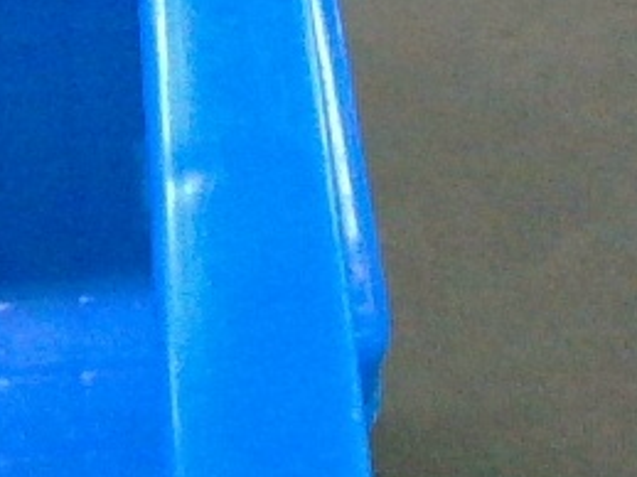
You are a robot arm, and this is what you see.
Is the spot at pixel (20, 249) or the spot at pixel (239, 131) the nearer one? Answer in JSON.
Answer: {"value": "spot at pixel (239, 131)"}
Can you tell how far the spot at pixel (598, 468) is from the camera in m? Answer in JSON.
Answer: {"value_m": 0.397}
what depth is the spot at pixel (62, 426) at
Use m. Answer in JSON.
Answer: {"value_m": 0.232}
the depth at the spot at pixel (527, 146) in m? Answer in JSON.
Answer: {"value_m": 0.579}
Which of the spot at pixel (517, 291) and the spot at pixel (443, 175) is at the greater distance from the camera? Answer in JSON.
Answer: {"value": "spot at pixel (443, 175)"}
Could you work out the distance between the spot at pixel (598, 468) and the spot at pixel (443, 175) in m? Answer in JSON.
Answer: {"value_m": 0.199}
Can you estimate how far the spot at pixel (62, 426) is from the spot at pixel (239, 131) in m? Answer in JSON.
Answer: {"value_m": 0.168}
